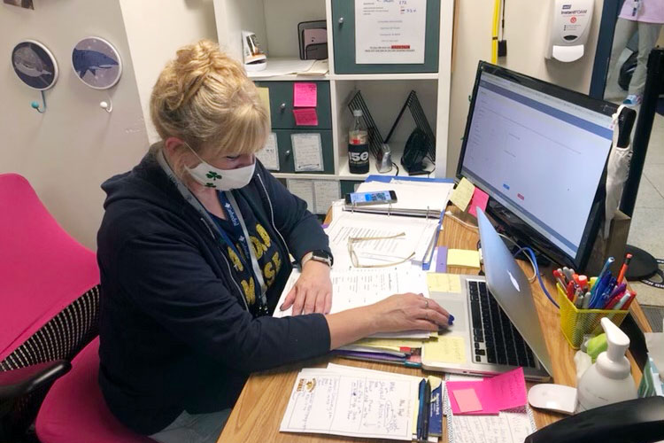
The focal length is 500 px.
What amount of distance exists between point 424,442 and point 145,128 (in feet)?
4.45

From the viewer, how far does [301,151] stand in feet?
6.64

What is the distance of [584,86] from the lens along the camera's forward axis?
2.18 meters

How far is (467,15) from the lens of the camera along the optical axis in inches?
83.0

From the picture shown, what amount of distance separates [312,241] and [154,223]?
17.5 inches

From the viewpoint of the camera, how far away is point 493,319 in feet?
3.28

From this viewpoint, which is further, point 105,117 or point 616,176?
point 105,117

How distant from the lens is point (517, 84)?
120 cm

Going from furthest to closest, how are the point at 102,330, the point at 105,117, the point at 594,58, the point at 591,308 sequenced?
the point at 594,58 → the point at 105,117 → the point at 102,330 → the point at 591,308

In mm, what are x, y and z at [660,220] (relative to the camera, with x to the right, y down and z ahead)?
(1808, -7, 2740)

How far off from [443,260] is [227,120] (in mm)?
627

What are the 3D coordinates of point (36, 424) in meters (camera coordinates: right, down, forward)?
(-0.66, 0.46, 1.12)

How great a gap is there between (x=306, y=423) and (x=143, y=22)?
140 cm

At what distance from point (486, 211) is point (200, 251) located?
0.78 metres

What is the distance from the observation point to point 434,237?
1339 mm

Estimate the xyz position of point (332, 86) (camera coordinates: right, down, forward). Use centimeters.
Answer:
(0, -51, 188)

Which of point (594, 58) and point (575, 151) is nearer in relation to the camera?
point (575, 151)

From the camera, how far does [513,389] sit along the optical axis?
0.83 meters

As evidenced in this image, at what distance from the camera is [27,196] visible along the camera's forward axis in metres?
1.49

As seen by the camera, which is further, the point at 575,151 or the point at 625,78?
the point at 625,78

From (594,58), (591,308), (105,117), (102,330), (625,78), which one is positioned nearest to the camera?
(591,308)

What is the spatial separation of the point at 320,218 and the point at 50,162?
106 centimetres

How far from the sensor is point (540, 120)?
1.12 metres
